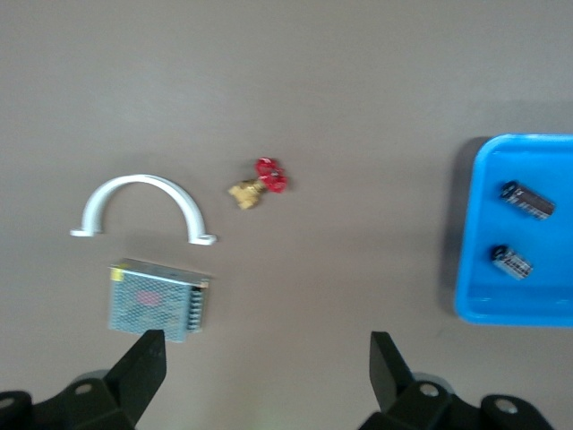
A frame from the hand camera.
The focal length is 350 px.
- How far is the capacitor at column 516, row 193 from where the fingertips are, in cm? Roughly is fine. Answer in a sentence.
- The capacitor at column 516, row 193 sits 43cm from the gripper's fingertips.
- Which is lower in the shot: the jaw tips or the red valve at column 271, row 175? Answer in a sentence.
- The jaw tips are lower in the shot.
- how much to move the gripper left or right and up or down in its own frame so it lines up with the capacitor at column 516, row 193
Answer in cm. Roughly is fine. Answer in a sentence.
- To center the capacitor at column 516, row 193 on the tool axis, the gripper moves 30cm to the right and 7cm up.
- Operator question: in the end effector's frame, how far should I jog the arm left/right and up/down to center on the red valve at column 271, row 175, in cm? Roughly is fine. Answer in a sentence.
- The alignment correction needed for the red valve at column 271, row 175 in the tool frame is 1cm to the left and 9cm up.
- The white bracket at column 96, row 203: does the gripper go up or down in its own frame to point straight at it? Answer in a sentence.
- In the end effector's frame, the vertical direction toward the white bracket at column 96, row 203 is up.
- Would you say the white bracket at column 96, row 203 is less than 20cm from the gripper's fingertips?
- Nope
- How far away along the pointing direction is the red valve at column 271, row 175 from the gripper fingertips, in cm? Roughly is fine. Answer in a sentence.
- The remaining forward travel before the fingers are even with the red valve at column 271, row 175 is 29cm.
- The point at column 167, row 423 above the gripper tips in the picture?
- Nope.
